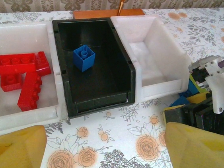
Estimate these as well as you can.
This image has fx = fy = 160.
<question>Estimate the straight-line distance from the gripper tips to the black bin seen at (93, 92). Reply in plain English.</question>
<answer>Estimated at 216 millimetres.</answer>
